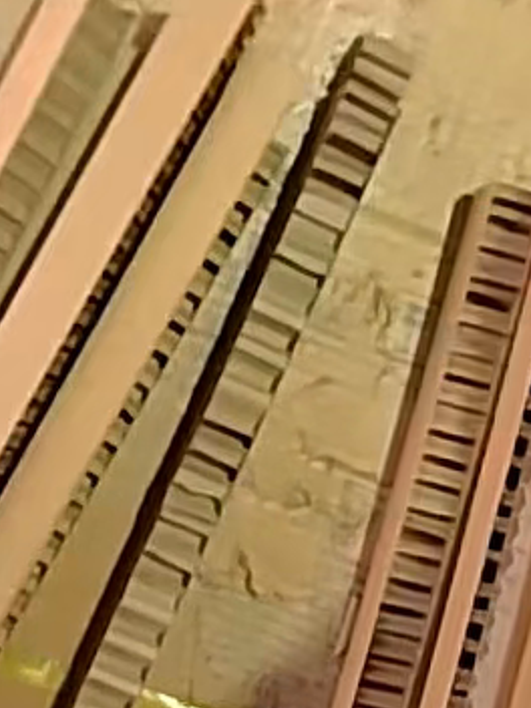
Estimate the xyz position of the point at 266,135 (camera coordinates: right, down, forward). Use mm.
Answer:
(0, -85, 509)

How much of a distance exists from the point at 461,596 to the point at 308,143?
0.202m

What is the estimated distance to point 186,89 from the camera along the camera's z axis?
495mm

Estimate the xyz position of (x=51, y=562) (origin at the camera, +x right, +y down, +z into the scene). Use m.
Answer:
(-0.089, 0.086, 0.514)

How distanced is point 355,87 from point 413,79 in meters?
0.035

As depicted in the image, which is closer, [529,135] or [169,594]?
[169,594]

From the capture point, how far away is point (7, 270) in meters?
0.507

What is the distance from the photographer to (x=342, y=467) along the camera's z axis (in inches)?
22.07

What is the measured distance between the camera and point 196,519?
1.724ft

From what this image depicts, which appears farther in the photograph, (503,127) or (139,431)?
(503,127)

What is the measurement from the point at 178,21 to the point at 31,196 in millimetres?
87

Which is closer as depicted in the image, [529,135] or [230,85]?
[230,85]

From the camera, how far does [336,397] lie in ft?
1.835

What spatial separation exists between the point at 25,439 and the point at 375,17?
0.775 feet

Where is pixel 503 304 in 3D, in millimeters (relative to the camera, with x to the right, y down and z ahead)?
(100, -20, 544)

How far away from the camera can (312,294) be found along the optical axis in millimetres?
536

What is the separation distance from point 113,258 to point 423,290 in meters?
0.149

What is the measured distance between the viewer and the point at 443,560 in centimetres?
54.4

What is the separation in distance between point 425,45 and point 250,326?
148 millimetres

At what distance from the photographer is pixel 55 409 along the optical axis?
1.617ft

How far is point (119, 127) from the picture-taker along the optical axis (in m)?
0.494
